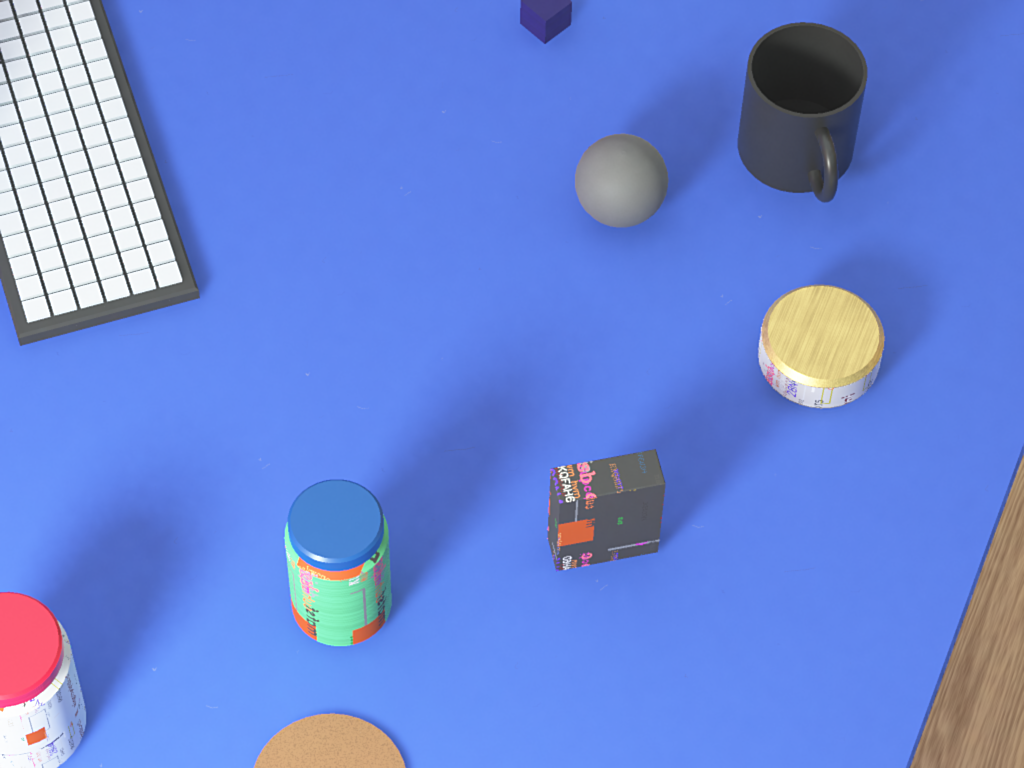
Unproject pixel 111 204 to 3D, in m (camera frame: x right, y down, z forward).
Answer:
(-0.286, -0.128, 2.145)

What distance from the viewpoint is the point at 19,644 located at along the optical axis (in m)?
1.849

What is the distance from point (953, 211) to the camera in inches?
85.54

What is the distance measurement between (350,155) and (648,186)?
0.229m

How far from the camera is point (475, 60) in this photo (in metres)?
2.240

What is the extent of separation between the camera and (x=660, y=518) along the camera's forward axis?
1980mm

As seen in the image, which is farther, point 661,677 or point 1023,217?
point 1023,217

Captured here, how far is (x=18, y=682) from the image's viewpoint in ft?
6.021

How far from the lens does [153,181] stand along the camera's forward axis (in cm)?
216.0

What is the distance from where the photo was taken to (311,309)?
2121mm

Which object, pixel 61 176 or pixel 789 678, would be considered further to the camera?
pixel 61 176

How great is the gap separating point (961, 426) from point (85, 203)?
0.639 meters

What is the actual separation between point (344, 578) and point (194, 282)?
31.5 cm

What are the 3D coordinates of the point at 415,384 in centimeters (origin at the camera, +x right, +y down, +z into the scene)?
(-6.7, 0.0, 208.9)

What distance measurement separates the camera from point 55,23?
2.231 metres

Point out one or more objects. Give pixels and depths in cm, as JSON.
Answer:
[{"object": "cube", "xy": [545, 17], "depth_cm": 222.7}, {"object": "can", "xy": [821, 346], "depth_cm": 206.8}]

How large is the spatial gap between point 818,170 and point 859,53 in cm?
8.9

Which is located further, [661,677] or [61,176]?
[61,176]
